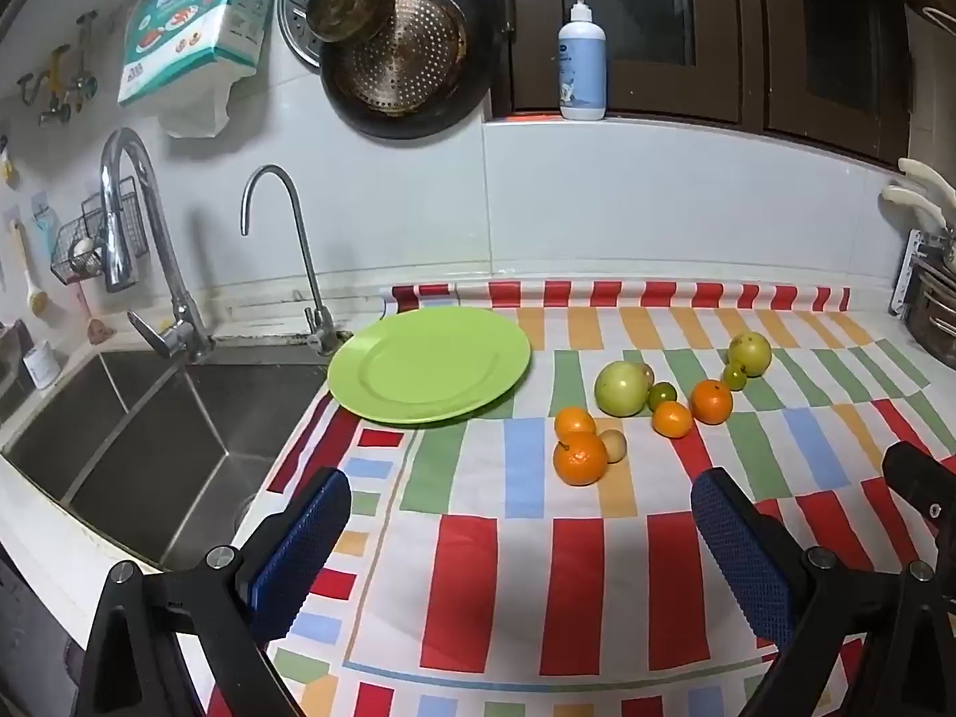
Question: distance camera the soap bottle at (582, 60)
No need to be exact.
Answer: Approximately 408 mm.

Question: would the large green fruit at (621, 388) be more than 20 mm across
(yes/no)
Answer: Yes.

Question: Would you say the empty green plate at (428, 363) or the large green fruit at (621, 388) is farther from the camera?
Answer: The empty green plate.

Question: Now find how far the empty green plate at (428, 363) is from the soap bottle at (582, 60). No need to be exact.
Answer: Approximately 409 mm.

